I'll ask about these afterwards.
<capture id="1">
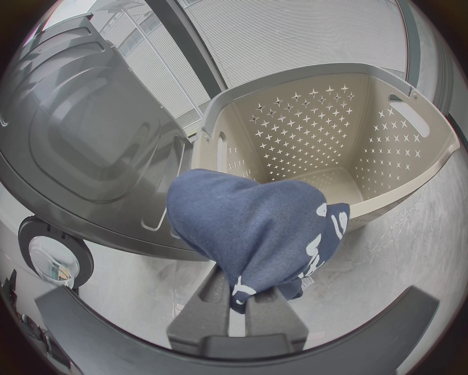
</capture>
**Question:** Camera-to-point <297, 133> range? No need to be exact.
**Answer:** 29cm.

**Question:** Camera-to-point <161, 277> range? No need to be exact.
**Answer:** 45cm.

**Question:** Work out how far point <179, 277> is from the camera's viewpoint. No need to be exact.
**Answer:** 43cm.

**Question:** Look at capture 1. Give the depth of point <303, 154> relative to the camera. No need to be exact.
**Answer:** 35cm.

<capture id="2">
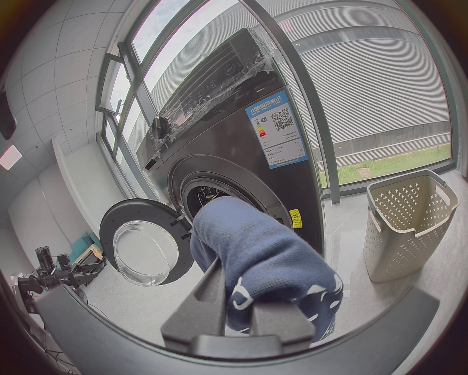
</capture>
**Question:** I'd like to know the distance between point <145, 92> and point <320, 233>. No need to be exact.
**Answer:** 204cm.

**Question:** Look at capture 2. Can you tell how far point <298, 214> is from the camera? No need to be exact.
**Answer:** 24cm.

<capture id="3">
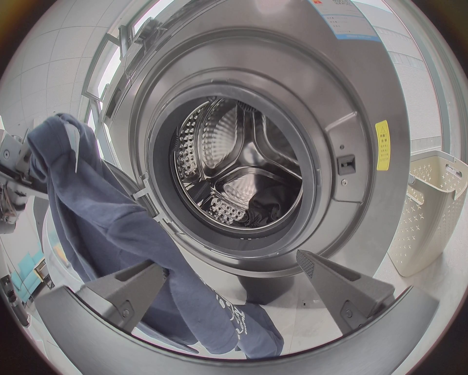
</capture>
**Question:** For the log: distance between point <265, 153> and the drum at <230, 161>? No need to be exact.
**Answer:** 14cm.

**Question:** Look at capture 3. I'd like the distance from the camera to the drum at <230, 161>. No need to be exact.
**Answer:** 49cm.

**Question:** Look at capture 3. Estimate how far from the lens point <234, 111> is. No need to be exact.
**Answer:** 41cm.

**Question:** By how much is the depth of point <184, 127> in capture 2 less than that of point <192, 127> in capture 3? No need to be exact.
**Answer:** 21cm.

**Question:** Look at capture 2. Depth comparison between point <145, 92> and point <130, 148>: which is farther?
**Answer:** Point <130, 148>.

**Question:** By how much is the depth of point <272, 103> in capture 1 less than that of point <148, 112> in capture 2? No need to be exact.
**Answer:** 95cm.

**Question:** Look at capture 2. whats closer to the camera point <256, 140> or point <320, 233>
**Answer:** Point <256, 140>.

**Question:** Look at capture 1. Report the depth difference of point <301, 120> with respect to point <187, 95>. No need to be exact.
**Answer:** -35cm.

